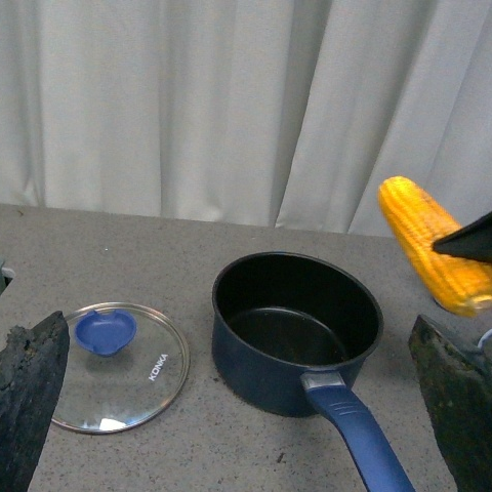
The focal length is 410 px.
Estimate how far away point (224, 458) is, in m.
0.363
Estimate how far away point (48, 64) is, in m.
0.590
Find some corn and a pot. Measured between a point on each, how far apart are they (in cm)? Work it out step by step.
Corn: pixel (466, 286), depth ~ 28.6 cm
Pot: pixel (299, 325), depth ~ 50.4 cm
Offset across the image ~ 9.2 cm
Depth offset = 50.4 - 28.6 = 21.8 cm
Straight-line distance = sqrt(offset across the image**2 + depth offset**2) = sqrt(9.2**2 + 21.8**2) = 23.7 cm
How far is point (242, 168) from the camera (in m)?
0.650
